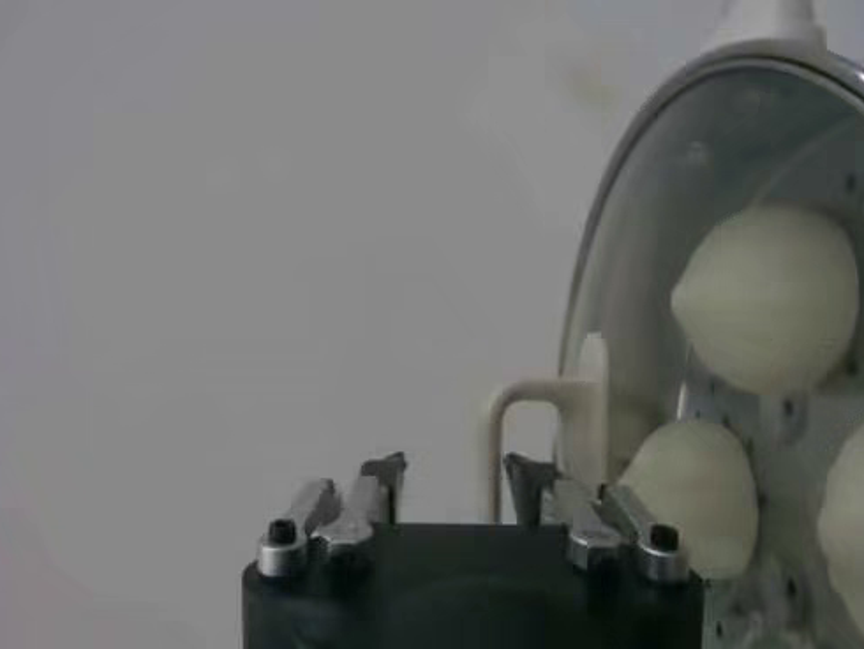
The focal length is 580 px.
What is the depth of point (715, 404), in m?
0.293
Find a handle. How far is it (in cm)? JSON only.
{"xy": [536, 432], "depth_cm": 52.4}
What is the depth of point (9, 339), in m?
0.510
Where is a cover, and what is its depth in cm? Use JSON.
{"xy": [644, 247], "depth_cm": 27.8}
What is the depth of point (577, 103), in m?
0.540
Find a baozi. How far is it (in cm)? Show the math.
Location: (769, 297)
Opposite edges: (694, 254), (851, 342)
Size in pixels = √((851 − 694)² + (342 − 254)²) = 180 px
Real size ≈ 6.9 cm
Distance = focal length × real size ÷ size in pixels = 580 × 6.9 ÷ 180 = 22.2 cm
